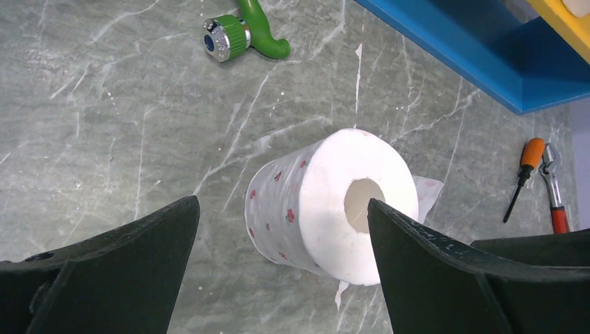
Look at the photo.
How long is a straight line from the fingertips to the white paper towel roll at (312, 189), in metres? Just the number. -> 0.049
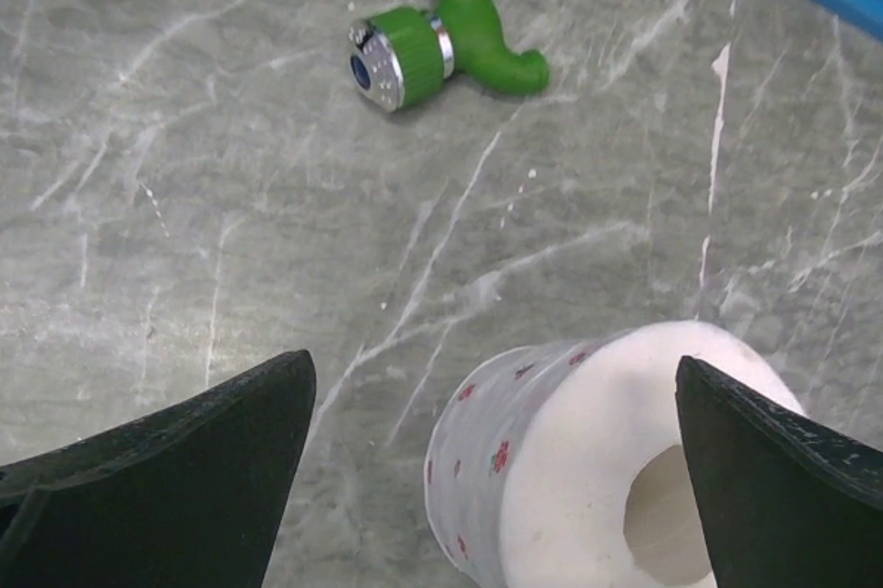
How long is a straight line from the fingertips to the white paper towel roll at (560, 507), in metres? Just the number. -> 0.048
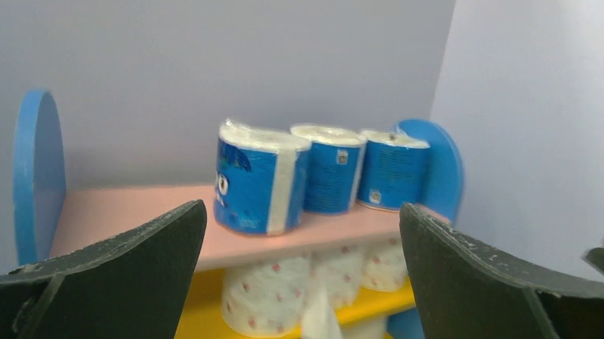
How long is a straight line from the fingertips to the pink top board at (103, 211), in metres? Just the number. -> 0.334
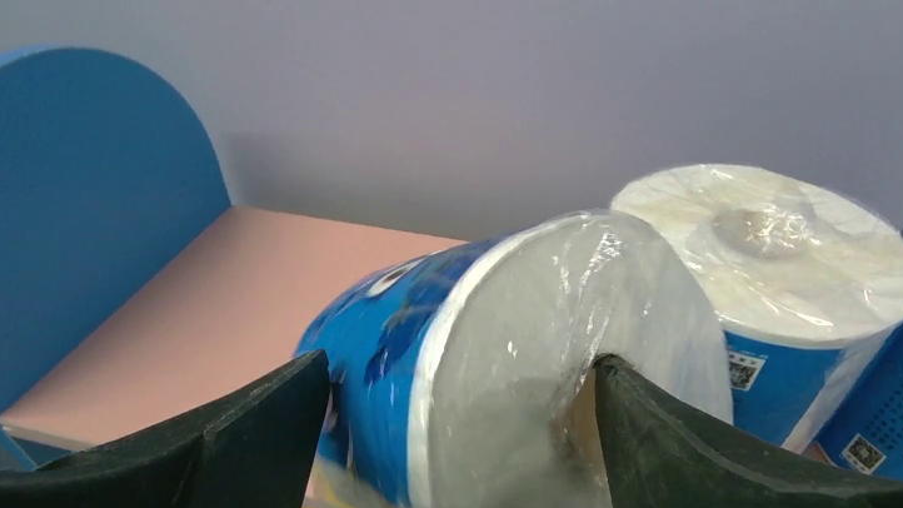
How long is a straight line from the fingertips to the pink top board at (205, 330), in metres? Just the number. -> 0.211
